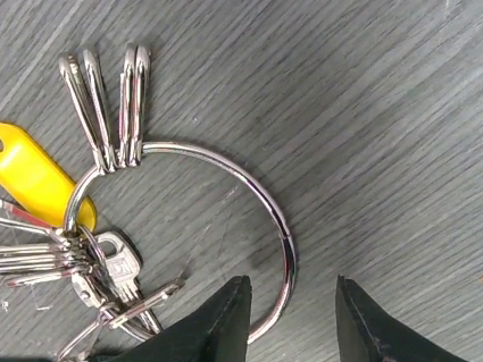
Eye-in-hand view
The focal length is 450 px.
Knock the yellow-tagged key at pixel x=10, y=154 into the bare silver key at pixel x=124, y=262: which way does the bare silver key at pixel x=124, y=262 go on camera, left or right? Right
Would a hand coming straight in from the right edge of the frame pass the yellow-tagged key at pixel x=10, y=154's horizontal position before reaching the bare silver key at pixel x=124, y=262's? No
